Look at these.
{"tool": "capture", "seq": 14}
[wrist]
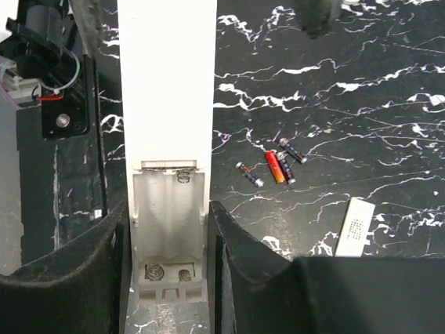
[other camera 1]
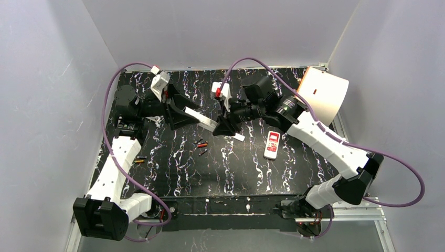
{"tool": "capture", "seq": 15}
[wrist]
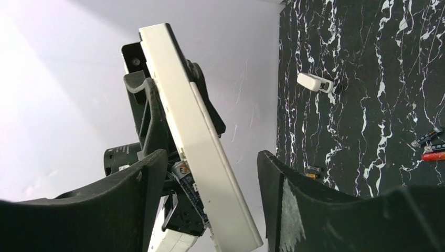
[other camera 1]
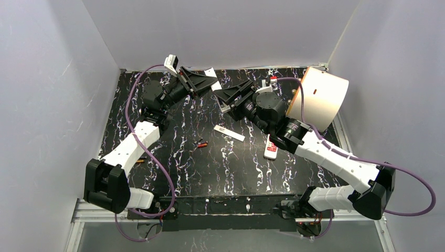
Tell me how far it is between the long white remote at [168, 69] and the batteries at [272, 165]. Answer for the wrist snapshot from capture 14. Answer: As the crow flies, the long white remote at [168, 69] to the batteries at [272, 165] is 0.351 m.
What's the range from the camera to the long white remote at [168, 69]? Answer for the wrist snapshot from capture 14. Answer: The distance from the camera to the long white remote at [168, 69] is 0.102 m.
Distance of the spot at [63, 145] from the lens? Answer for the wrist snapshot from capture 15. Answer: The camera sees the spot at [63, 145] at a depth of 0.624 m.
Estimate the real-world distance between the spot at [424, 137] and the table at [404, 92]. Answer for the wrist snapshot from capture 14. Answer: A string stretched from the spot at [424, 137] to the table at [404, 92] would measure 0.063 m.
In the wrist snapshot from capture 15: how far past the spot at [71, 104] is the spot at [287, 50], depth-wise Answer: The range offset of the spot at [287, 50] beyond the spot at [71, 104] is 0.105 m.
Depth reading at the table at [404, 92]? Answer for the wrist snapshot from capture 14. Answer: The estimated depth of the table at [404, 92] from the camera is 0.466 m.
